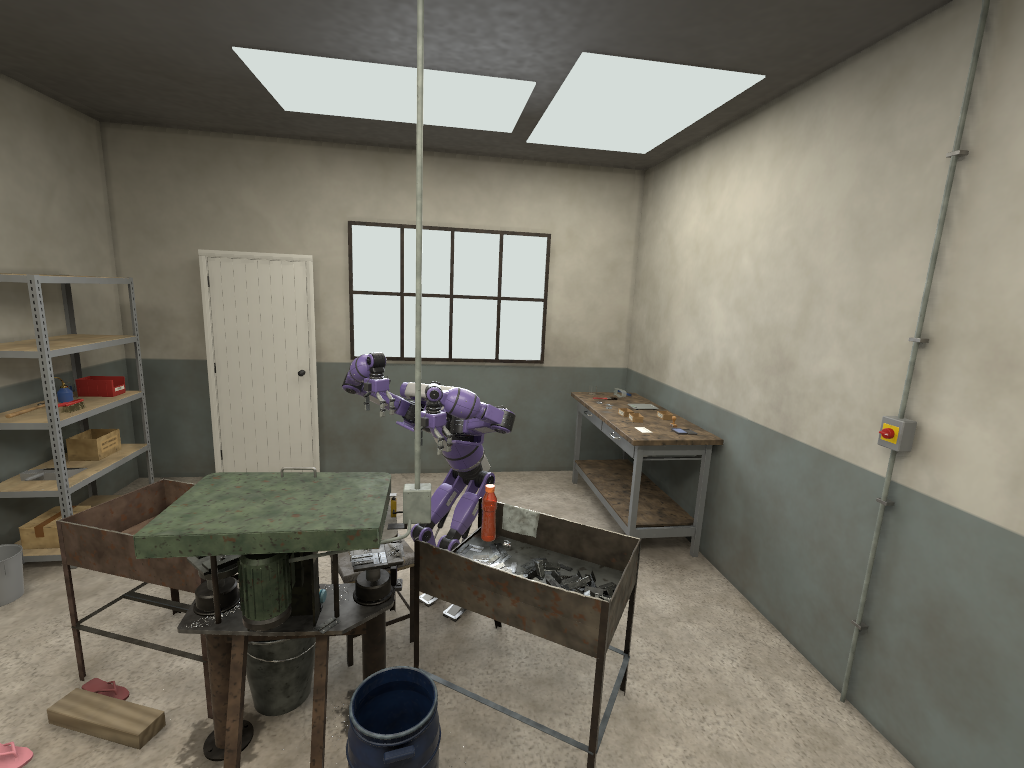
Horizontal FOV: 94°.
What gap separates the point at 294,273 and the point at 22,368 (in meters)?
1.870

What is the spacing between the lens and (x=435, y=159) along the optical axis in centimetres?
424.9

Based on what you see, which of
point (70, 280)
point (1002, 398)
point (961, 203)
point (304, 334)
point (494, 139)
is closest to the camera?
point (1002, 398)

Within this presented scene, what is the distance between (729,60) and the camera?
2.388 metres

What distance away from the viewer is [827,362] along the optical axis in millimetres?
2414

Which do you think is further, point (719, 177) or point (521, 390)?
point (521, 390)

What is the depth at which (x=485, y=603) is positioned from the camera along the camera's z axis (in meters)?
1.856

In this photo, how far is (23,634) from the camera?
2451 mm

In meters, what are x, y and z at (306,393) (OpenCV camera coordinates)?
(-1.870, 0.086, 4.370)

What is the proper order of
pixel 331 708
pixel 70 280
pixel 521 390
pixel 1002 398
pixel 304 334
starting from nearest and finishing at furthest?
pixel 1002 398, pixel 331 708, pixel 70 280, pixel 304 334, pixel 521 390

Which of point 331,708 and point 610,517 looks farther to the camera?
point 610,517

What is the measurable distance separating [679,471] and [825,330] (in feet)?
5.698

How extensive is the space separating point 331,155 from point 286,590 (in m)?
3.777

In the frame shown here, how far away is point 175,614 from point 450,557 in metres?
1.873

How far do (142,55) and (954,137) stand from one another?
388.6 cm

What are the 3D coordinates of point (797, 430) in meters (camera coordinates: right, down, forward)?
(1.550, 0.252, 2.607)

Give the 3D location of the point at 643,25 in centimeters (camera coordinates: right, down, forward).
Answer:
(57.9, -157.8, 211.3)

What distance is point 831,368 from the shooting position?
94.06 inches

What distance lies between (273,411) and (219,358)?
2.082 ft

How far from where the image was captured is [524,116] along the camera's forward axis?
3.283 m

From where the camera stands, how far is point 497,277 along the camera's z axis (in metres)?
4.530

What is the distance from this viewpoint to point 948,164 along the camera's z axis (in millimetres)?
1855

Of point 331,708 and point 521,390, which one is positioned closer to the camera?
point 331,708
